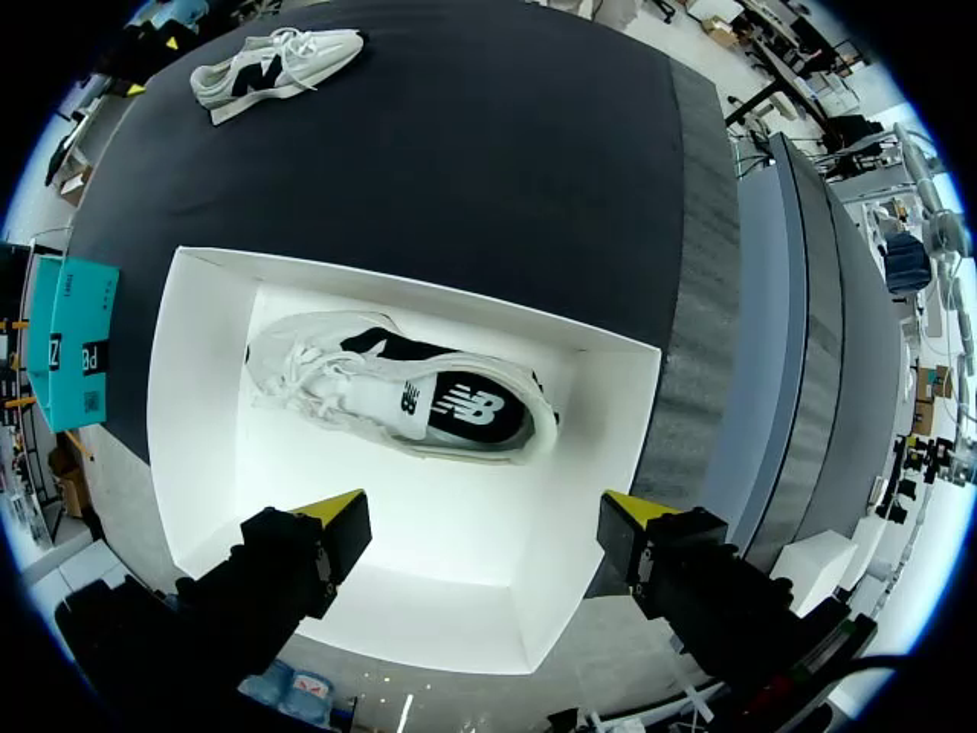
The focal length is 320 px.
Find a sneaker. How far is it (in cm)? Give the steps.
Location: (344, 367)
Edges: (386, 444), (416, 343)
Size in the image = √((416 − 386)² + (444 − 343)²) = 105 px
Physical size ≈ 8.1 cm
Depth = focal length × physical size ÷ size in the image = 320 × 8.1 ÷ 105 = 24.7 cm
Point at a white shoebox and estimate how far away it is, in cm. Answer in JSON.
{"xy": [473, 573], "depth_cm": 33.2}
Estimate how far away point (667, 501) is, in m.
0.359
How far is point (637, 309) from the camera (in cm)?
33.2
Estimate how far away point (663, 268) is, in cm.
33.3
